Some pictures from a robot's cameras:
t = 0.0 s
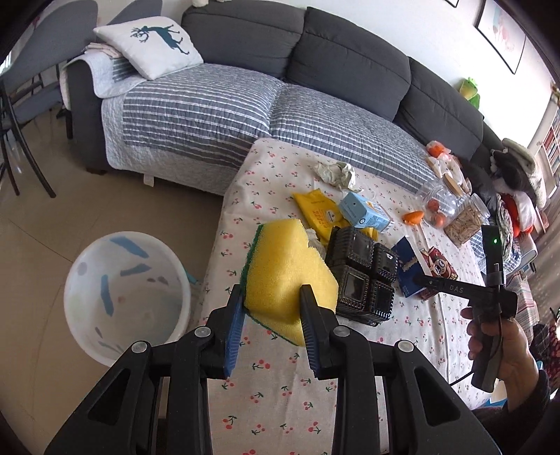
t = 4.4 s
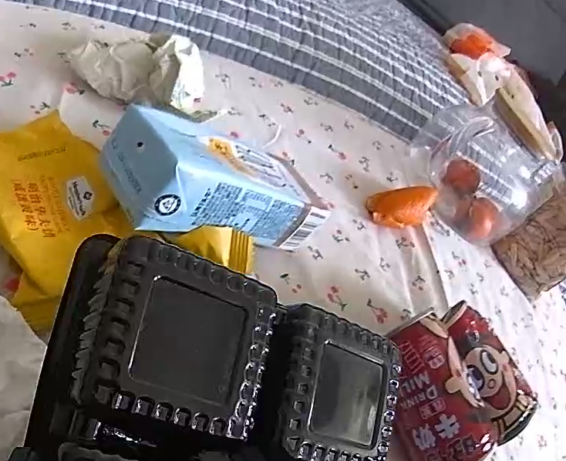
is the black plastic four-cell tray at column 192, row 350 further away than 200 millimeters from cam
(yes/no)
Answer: No.
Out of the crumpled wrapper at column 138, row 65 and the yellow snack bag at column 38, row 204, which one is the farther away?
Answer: The crumpled wrapper.
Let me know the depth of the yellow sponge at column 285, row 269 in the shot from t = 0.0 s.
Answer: Around 111 millimeters.
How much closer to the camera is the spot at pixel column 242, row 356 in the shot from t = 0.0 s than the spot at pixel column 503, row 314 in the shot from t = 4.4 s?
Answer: 218 millimeters.
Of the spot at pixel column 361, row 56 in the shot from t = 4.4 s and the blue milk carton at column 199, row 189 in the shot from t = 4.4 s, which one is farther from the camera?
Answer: The spot at pixel column 361, row 56 in the shot from t = 4.4 s.
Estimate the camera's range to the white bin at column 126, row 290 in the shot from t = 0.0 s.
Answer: Around 345 millimeters.
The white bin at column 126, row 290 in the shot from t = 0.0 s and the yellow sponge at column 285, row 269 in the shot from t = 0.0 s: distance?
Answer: Around 391 millimeters.
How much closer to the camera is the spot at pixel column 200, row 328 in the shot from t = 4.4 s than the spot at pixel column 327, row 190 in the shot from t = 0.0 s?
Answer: 307 millimeters.
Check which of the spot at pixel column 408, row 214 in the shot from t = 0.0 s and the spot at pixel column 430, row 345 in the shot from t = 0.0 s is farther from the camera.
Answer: The spot at pixel column 408, row 214 in the shot from t = 0.0 s.
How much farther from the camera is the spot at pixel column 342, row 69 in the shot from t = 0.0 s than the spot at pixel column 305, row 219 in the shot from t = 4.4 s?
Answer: 448 millimeters.
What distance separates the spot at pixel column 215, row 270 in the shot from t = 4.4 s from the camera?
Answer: Around 119 millimeters.
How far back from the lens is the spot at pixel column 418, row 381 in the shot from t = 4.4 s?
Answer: Around 240 millimeters.
